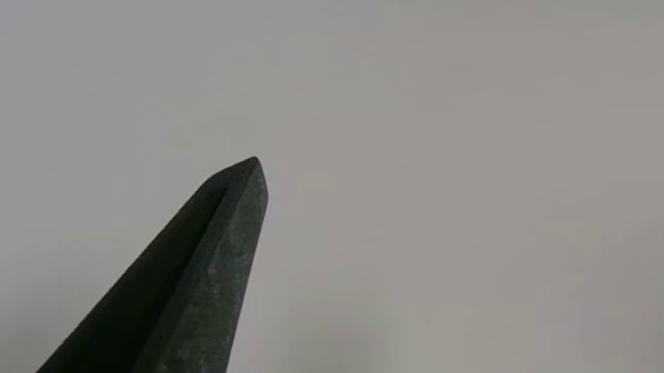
In camera coordinates, the spot at (101, 89) has a depth of 34.6 cm.
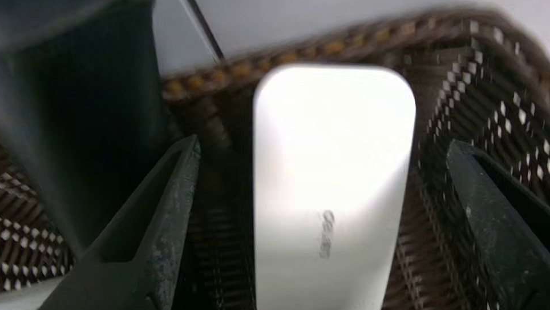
In camera coordinates, the spot at (140, 205) has a depth of 9.3 cm.
